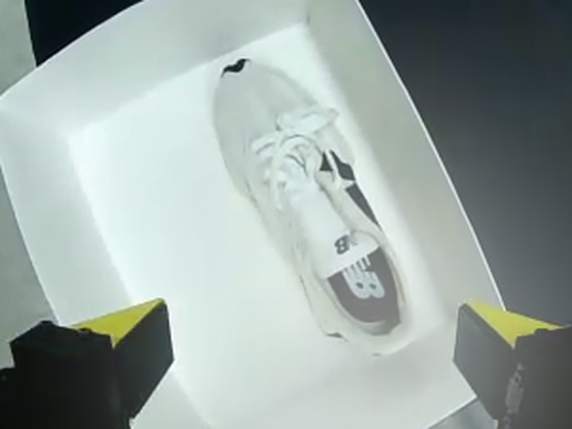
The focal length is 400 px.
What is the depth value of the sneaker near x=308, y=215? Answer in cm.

approx. 31.1 cm

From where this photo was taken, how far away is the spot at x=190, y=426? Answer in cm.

approx. 37.2 cm

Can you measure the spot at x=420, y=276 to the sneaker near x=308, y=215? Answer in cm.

approx. 16.8 cm

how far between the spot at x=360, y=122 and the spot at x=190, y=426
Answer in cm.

approx. 36.0 cm

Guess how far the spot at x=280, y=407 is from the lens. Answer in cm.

approx. 39.9 cm

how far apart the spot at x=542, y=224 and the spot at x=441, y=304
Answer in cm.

approx. 15.9 cm

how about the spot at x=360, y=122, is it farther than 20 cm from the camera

yes

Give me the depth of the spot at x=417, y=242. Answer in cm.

approx. 39.7 cm

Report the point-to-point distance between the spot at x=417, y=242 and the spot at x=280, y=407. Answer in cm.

approx. 22.9 cm

